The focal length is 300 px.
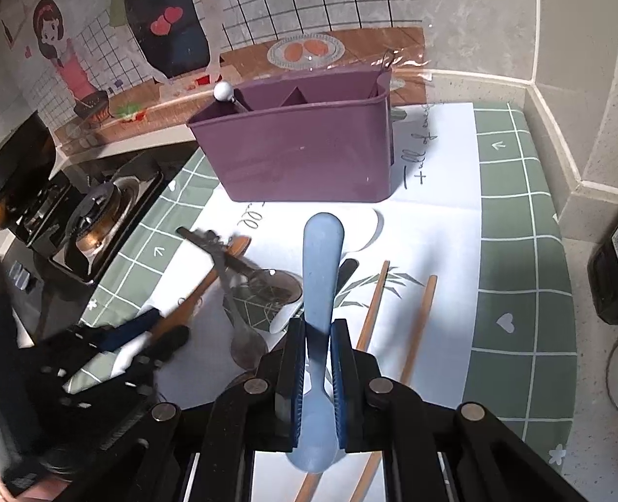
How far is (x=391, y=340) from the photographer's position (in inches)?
7.98

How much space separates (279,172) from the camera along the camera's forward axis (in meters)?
0.277

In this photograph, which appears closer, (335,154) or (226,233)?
(335,154)

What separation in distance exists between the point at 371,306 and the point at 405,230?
0.077m

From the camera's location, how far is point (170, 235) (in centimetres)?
33.0

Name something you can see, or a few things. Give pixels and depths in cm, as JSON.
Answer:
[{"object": "pale blue plastic spoon", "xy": [322, 270], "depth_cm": 9.7}, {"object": "white-knobbed utensil", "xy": [222, 90], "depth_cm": 27.7}]

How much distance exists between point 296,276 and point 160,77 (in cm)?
49.7

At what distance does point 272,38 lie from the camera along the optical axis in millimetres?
352

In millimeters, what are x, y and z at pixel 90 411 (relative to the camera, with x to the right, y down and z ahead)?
(-119, 87, 113)

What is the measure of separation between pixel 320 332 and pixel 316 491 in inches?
5.13

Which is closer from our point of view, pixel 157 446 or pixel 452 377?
pixel 157 446

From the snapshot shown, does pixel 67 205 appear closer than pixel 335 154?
No

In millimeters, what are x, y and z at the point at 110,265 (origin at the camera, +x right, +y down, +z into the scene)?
(-264, 19, 336)

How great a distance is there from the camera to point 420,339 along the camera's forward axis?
19.7cm

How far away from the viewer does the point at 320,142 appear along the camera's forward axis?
0.237m

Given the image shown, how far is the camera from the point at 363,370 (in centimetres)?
8.9

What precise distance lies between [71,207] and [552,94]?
0.847 metres

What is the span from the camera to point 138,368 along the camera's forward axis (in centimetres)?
15.2
